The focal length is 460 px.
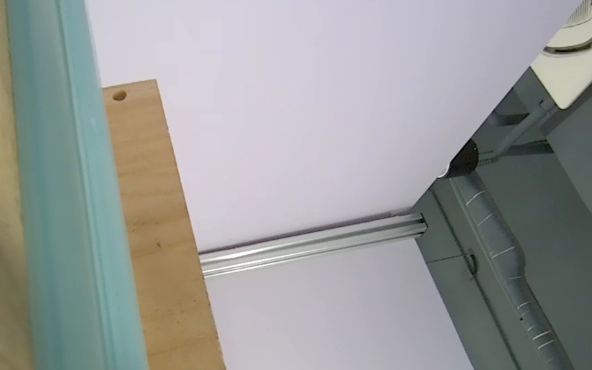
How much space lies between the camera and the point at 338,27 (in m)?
0.48

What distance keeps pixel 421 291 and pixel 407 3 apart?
0.45 m

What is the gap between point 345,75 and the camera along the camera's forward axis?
53.5cm

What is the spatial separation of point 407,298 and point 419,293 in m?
0.02

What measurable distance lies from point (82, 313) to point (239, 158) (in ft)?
1.65

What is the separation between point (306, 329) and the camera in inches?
28.49

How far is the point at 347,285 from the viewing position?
0.78 meters

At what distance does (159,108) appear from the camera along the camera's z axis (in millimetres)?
261

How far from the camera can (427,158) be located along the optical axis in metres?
0.74

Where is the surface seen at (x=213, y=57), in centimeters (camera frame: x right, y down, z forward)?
(-7.9, -10.7, 44.4)

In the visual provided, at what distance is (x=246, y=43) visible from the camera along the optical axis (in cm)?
45.0

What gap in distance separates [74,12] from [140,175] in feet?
0.42

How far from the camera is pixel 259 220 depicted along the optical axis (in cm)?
71.5

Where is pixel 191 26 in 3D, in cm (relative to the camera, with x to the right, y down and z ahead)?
(-9.1, -12.3, 40.9)

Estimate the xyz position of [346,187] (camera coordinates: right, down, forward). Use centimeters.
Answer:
(6.3, 0.9, 72.3)

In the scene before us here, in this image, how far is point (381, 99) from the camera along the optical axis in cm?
58.9

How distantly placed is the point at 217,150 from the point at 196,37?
0.15m
